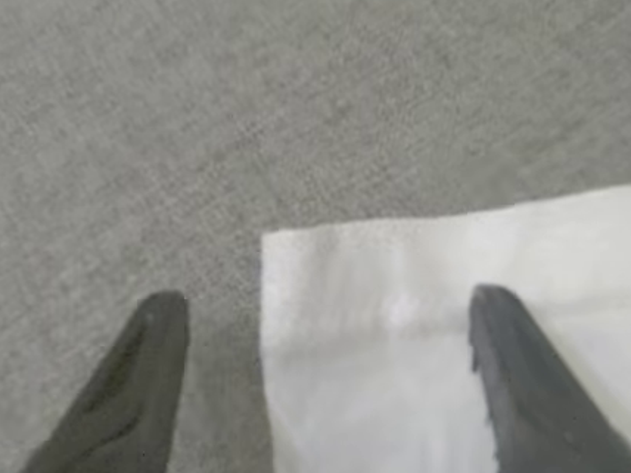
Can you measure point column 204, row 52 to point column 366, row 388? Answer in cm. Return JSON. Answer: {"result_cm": 6.4}
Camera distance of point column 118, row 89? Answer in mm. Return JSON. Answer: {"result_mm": 126}
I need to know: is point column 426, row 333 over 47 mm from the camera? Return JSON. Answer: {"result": true}
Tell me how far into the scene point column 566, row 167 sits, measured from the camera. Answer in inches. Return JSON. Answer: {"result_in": 4.3}
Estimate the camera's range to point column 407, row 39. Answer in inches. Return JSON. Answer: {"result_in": 4.7}
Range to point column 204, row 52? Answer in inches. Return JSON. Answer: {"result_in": 4.9}
